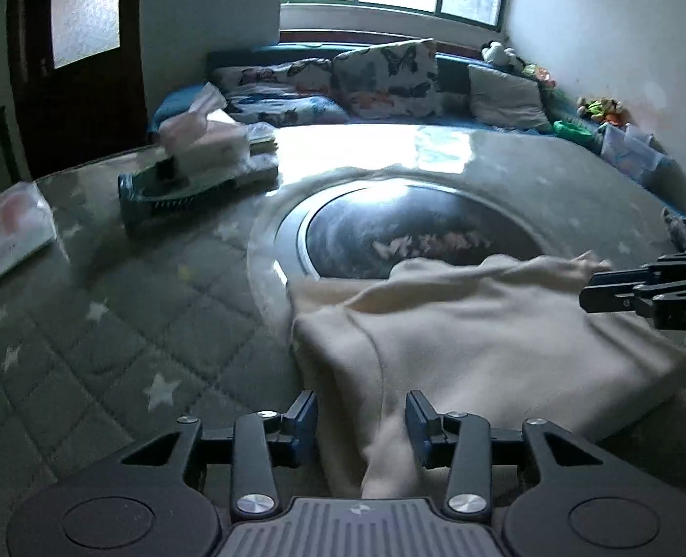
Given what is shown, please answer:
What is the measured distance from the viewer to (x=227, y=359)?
0.204m

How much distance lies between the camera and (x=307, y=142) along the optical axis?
0.492 meters

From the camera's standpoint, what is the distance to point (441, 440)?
0.302 feet

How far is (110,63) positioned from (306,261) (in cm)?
227.1

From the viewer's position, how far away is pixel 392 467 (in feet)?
0.429

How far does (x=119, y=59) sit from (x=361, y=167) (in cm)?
213.1

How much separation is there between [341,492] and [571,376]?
14.0 centimetres

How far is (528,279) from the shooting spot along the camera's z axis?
250 mm

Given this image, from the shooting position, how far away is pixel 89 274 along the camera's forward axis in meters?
0.255

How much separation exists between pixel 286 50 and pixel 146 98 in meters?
0.820

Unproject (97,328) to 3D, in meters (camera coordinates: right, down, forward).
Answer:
(-0.175, 0.031, 0.212)

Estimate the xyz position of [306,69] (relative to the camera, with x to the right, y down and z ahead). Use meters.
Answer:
(-0.204, -1.102, 1.674)

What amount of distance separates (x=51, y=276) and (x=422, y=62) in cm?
212.3

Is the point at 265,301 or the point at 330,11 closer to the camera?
the point at 265,301

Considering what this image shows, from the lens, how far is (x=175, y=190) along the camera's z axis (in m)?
0.338

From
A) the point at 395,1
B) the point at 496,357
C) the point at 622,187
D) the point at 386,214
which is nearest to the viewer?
the point at 496,357

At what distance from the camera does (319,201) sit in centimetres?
35.7

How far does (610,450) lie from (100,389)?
0.316 metres

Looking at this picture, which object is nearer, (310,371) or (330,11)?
(310,371)

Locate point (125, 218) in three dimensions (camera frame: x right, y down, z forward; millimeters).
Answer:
(-210, -62, 302)

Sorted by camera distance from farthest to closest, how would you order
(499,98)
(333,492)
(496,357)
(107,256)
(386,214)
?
(499,98), (386,214), (107,256), (496,357), (333,492)

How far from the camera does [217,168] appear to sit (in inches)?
14.65

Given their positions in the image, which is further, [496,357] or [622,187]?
[622,187]
